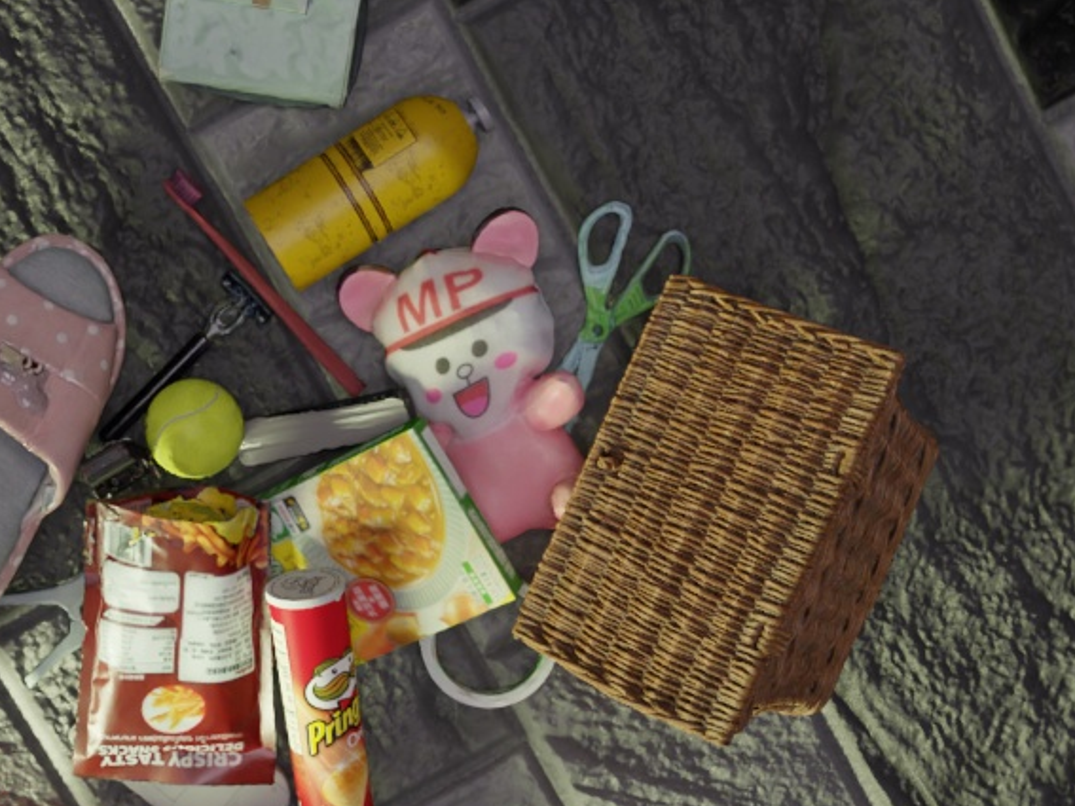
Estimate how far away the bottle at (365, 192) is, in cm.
112.7
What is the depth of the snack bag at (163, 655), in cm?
114.1
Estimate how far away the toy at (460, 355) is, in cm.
113.7
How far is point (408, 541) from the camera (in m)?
1.127
